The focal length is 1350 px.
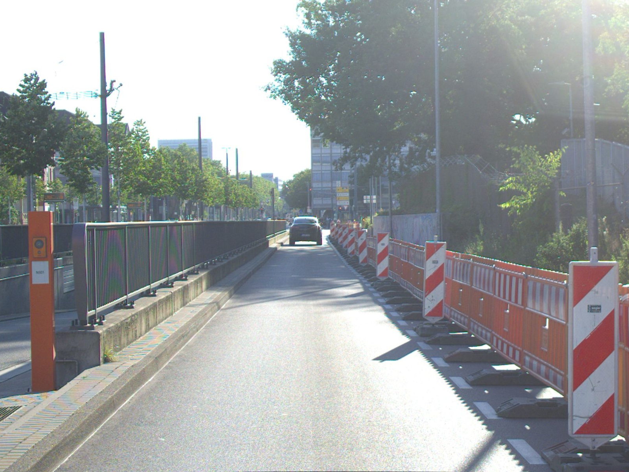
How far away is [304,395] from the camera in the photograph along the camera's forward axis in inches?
467

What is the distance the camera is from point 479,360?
14830mm

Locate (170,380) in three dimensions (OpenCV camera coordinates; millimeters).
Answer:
(-1376, 1368, 12837)

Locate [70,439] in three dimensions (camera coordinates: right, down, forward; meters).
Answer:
(-1.59, 1.31, 8.79)

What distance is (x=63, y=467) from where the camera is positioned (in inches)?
323

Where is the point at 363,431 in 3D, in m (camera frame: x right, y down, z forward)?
(0.36, 1.42, 9.86)

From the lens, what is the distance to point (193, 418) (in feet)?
34.5

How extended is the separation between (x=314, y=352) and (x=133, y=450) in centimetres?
704

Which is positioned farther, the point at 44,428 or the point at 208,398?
the point at 208,398

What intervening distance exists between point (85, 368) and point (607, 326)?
6.18 meters

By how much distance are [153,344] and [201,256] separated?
994 centimetres

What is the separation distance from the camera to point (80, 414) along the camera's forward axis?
972 cm

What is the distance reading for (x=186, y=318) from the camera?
62.7 feet

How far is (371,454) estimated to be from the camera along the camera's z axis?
8.99 meters

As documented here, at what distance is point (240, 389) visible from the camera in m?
12.2

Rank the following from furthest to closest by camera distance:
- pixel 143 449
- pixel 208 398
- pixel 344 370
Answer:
pixel 344 370 > pixel 208 398 > pixel 143 449

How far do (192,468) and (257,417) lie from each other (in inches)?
84.0

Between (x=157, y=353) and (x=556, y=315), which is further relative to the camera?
(x=157, y=353)

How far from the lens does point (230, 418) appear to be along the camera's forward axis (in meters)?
10.4

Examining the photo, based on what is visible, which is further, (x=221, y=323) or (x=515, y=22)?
(x=515, y=22)

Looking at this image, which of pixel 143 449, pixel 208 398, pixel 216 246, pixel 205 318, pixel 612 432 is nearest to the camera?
pixel 612 432

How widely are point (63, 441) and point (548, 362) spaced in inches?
199

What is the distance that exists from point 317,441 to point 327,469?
1.04 m
